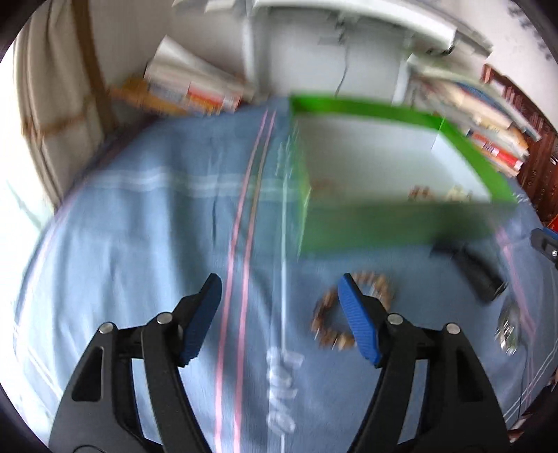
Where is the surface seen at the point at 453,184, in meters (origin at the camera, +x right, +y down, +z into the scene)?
(0.271, -0.057, 0.246)

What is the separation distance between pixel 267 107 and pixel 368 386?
467mm

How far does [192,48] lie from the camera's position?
0.363 meters

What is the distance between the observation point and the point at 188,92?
33.0 cm

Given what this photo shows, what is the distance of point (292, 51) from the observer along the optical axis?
15.11 inches

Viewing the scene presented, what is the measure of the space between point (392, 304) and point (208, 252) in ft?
0.548

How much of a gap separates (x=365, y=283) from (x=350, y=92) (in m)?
0.493

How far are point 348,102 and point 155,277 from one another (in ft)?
1.021

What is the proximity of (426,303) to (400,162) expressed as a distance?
206 millimetres

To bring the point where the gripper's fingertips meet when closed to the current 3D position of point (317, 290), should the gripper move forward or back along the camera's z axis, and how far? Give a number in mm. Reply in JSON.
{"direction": "forward", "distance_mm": 34}

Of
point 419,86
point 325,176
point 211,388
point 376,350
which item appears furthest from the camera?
point 419,86

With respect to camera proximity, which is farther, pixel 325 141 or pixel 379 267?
pixel 325 141

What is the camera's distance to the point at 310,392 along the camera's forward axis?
11.3cm

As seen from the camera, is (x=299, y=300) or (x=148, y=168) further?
(x=148, y=168)

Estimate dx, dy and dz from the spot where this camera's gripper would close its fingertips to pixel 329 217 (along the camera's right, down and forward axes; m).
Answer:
(0.034, -0.037, 0.008)

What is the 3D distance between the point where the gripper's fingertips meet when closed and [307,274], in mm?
49

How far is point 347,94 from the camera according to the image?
0.461 meters

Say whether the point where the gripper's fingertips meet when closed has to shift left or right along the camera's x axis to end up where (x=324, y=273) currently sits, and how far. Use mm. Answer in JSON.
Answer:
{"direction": "right", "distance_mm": 38}

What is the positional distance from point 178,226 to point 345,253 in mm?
161

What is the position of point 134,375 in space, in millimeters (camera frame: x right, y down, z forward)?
(-117, 126, 110)

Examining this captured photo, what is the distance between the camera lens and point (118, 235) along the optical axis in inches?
7.77

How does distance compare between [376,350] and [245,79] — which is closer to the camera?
[376,350]

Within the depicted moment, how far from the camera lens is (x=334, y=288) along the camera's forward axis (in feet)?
0.539

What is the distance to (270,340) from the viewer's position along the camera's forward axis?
0.456ft

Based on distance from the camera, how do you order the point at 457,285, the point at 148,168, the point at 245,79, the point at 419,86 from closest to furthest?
the point at 457,285 → the point at 148,168 → the point at 419,86 → the point at 245,79

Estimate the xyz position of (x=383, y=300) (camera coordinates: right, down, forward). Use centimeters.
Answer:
(8.2, 6.2, 14.5)

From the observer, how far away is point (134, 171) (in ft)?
0.892
